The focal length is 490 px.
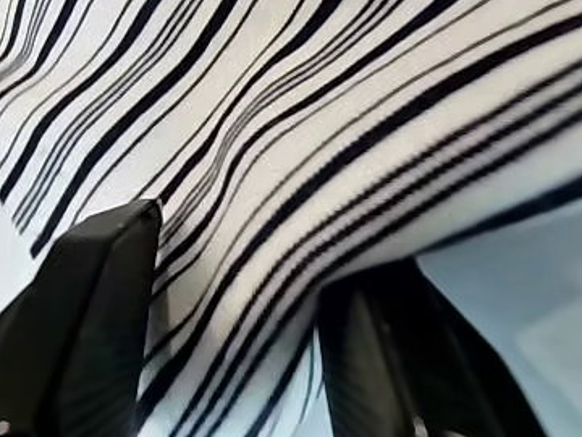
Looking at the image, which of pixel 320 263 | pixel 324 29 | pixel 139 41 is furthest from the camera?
pixel 139 41

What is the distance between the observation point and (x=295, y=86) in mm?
92

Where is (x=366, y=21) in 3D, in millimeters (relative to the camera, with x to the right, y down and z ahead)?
(13, -35, 86)

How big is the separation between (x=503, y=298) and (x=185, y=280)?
0.174 ft

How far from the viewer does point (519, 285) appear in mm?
75

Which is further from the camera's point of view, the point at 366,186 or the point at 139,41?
the point at 139,41

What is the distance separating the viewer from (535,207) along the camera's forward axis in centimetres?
7.2

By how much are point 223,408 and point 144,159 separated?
0.066m

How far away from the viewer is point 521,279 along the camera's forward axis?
0.244 feet

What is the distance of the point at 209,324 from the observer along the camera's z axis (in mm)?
85

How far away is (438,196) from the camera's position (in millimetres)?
68

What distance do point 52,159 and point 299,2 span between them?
0.095m

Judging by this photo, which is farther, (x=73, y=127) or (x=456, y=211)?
(x=73, y=127)

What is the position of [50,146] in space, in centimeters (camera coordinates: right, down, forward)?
(-7.6, -2.3, 14.9)

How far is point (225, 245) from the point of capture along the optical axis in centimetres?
8.6

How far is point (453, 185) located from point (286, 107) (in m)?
0.035

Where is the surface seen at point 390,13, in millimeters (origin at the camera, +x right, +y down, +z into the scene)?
(17, -35, 83)

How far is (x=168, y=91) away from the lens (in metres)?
0.119

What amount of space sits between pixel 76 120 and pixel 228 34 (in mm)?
61

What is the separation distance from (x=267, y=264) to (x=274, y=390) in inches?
0.84

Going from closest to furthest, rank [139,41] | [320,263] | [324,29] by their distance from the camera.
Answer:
[320,263] → [324,29] → [139,41]

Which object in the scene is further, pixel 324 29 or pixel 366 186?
pixel 324 29

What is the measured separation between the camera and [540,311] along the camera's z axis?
7.5 centimetres
